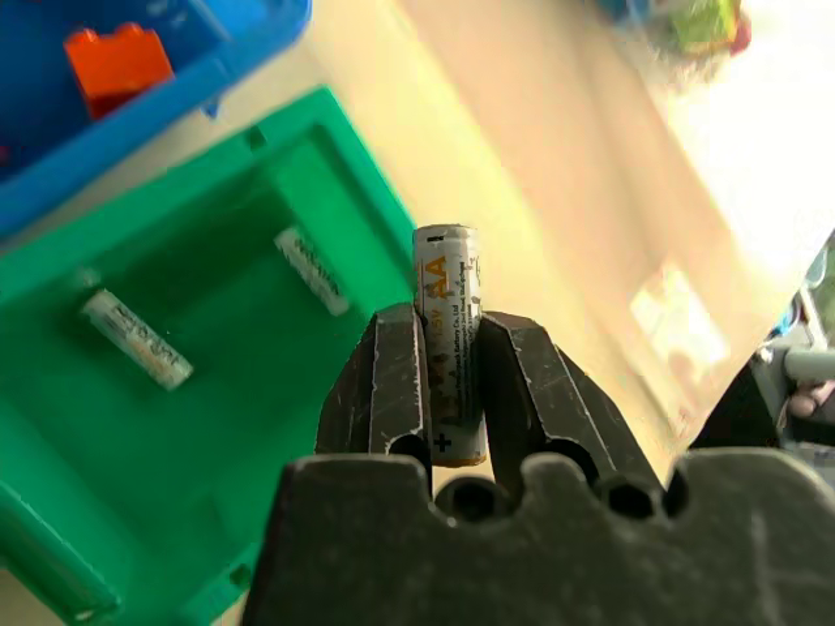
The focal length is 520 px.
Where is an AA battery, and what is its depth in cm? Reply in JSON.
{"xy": [445, 269], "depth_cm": 10.3}
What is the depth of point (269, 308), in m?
0.232
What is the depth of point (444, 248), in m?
0.103
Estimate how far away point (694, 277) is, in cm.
38.0
